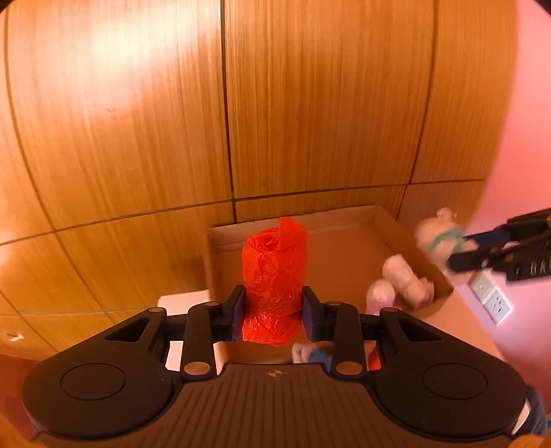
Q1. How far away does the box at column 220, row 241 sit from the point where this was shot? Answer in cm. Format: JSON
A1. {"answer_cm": 41.0}

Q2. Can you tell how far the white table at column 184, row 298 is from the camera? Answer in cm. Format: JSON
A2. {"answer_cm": 34.0}

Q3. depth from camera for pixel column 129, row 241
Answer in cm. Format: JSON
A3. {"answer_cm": 38.2}

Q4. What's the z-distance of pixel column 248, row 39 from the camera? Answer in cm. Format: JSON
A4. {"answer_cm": 25.7}

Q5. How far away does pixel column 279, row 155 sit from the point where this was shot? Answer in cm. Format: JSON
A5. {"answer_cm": 36.9}

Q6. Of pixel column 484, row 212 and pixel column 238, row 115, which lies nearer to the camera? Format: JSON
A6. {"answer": "pixel column 238, row 115"}

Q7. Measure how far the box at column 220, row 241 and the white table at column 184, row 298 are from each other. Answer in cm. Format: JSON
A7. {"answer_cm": 11.2}

